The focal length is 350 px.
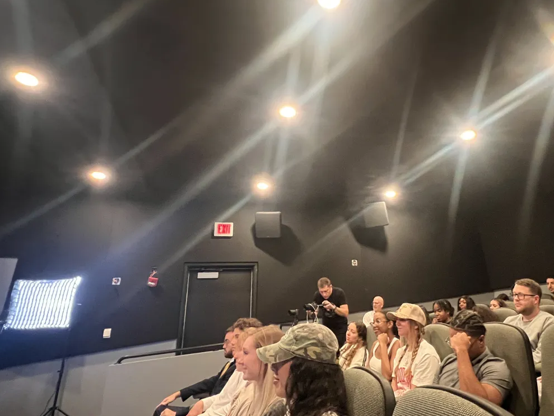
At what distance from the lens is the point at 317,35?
8.57 feet

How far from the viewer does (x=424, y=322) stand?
98.3 inches

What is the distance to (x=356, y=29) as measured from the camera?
2.53 meters

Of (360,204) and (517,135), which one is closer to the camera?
(517,135)

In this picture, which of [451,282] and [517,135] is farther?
[451,282]

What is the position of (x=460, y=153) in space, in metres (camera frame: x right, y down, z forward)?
(2.69, -0.79, 4.71)

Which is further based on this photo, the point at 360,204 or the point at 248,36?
the point at 360,204

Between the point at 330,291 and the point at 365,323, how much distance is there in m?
0.72

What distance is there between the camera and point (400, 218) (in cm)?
681

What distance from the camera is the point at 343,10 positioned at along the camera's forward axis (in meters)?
2.37

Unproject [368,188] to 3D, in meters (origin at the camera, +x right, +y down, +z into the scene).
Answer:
(1.65, -0.35, 5.97)

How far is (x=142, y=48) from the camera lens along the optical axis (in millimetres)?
2883

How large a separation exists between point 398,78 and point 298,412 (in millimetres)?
2767

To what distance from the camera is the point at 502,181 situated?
5.69m

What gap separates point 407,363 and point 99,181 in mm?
4876

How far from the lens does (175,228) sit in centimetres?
639

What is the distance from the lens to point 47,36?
2823 mm

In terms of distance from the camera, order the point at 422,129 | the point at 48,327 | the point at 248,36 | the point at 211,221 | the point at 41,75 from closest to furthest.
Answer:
the point at 248,36 → the point at 41,75 → the point at 422,129 → the point at 48,327 → the point at 211,221

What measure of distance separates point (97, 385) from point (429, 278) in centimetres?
565

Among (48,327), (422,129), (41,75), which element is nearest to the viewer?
(41,75)

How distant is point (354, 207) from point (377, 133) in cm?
294

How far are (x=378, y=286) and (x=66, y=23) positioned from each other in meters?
5.84

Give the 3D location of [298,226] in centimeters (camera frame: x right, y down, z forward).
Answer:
(49, 32, 673)
